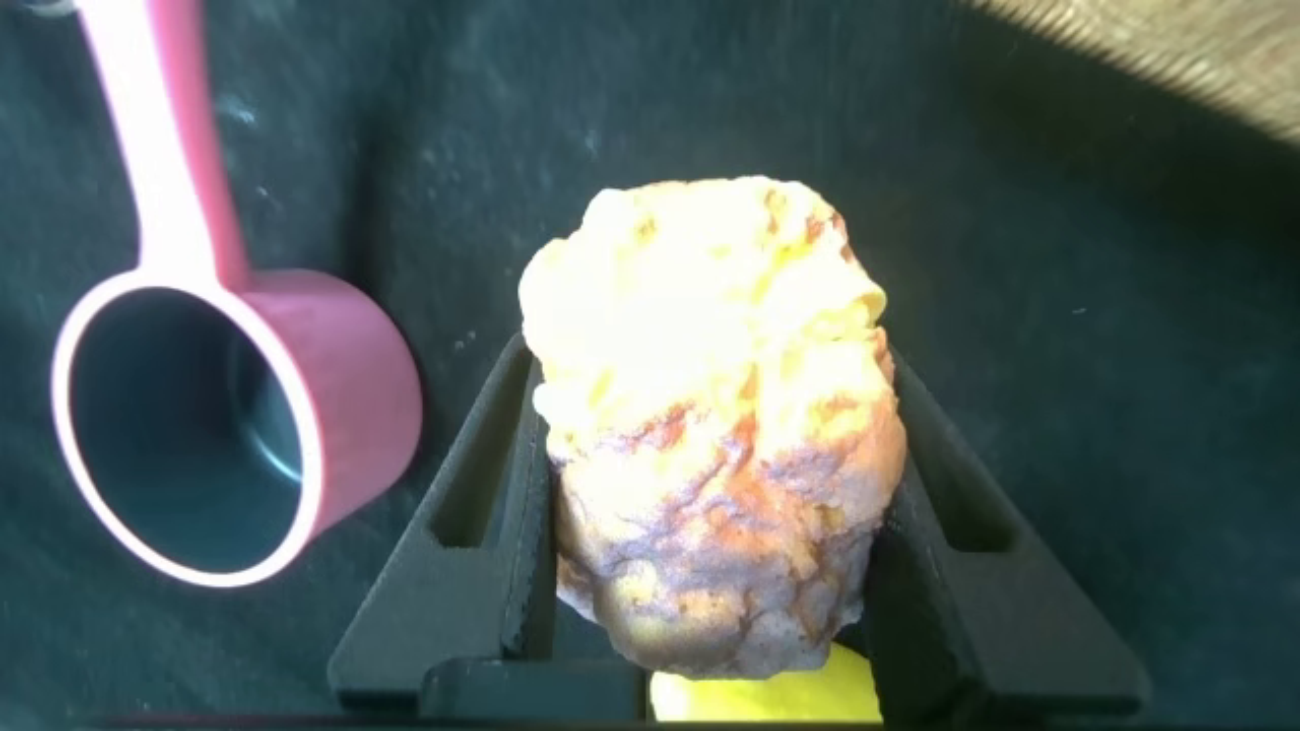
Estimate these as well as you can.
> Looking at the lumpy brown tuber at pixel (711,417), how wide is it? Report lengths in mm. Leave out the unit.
52
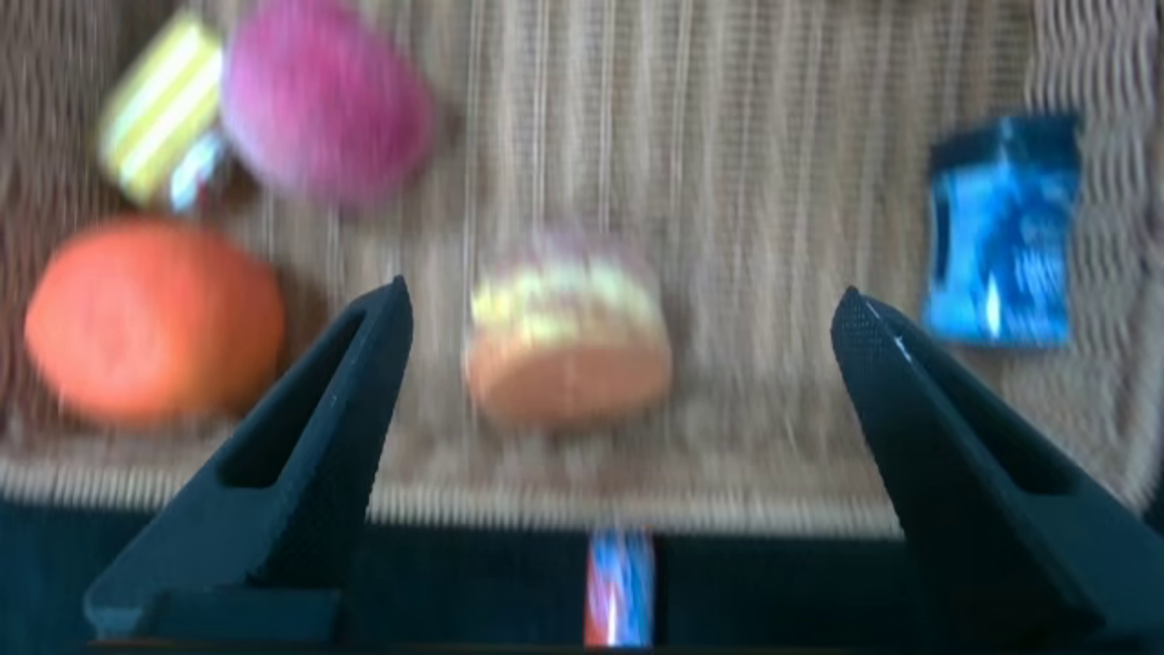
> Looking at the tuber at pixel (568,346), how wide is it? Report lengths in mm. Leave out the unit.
68
